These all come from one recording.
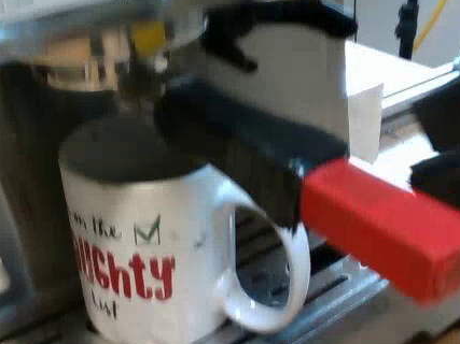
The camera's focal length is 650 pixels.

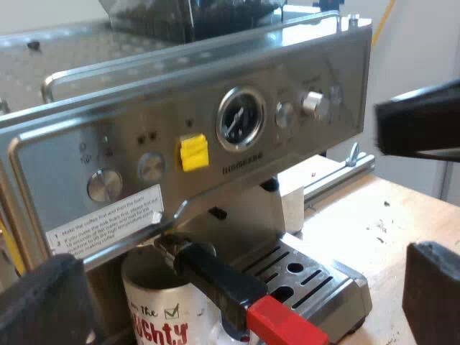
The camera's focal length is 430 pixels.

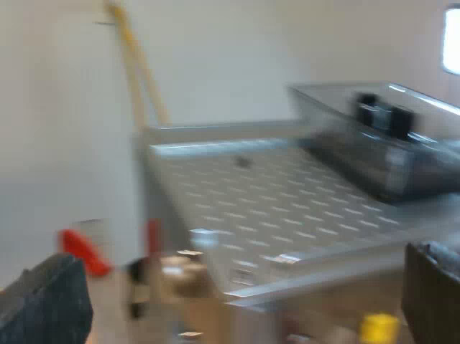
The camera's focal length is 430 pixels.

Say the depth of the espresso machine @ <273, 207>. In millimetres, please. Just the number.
323
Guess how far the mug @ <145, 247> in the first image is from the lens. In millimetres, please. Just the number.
280
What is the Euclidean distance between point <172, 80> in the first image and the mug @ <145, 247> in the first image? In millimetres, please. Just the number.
80
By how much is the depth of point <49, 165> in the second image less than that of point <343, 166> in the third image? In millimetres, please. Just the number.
175
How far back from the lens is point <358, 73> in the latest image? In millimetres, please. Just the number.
834
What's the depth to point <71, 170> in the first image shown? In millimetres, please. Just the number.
281
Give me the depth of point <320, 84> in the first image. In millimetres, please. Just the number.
443
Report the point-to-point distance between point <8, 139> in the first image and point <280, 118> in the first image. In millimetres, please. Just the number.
157
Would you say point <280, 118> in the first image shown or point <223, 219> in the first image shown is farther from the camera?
point <223, 219> in the first image shown
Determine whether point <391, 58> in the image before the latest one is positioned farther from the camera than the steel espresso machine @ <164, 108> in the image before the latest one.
yes
